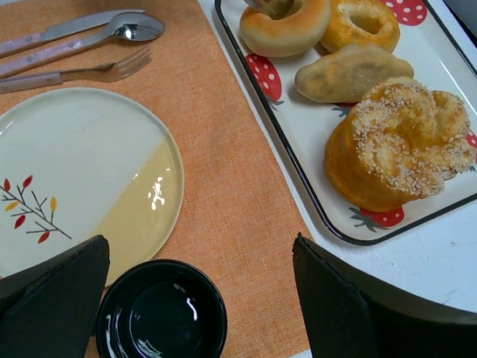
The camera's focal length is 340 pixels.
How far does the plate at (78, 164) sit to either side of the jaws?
Looks like 5.1 in to the left.
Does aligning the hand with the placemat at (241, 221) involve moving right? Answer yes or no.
Yes
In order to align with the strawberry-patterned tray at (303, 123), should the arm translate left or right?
Confirmed: right.
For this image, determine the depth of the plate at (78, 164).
Looks like 13.3 in.
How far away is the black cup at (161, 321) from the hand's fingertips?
The fingertips are 6.9 in from the black cup at (161, 321).
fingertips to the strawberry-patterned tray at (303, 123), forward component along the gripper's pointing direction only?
Approx. 9.2 in.
